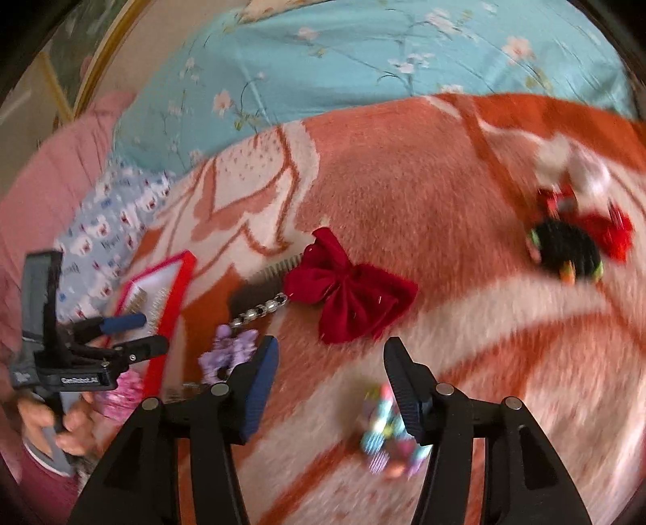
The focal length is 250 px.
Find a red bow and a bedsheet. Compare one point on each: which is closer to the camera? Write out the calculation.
Red bow: at (364, 298), depth ~ 18.4 cm
Bedsheet: at (236, 79), depth ~ 34.6 cm
Compare the depths: 18.4 < 34.6
Closer to the camera: red bow
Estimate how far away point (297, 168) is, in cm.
38.6
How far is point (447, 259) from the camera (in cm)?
18.2
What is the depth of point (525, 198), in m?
0.171
